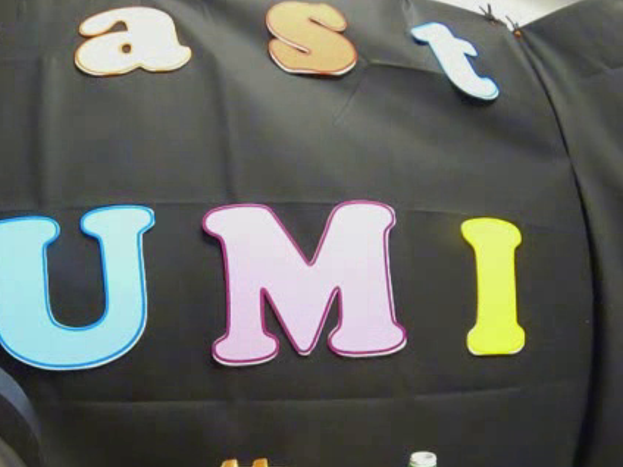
Q: What is the direct line distance between the surface at [69, 347] and the surface at [371, 273]?
A: ~56.7 cm
Q: Which sits further from the lens, the surface at [453, 432] or the surface at [382, 84]?
A: The surface at [382, 84]
Q: For this image, determine the depth of the surface at [354, 378].
A: ~81.6 cm
Q: Which is further off, the surface at [412, 200] or the surface at [69, 347]?
A: The surface at [412, 200]
Q: please estimate depth for the surface at [99, 219]
A: ~78.4 cm
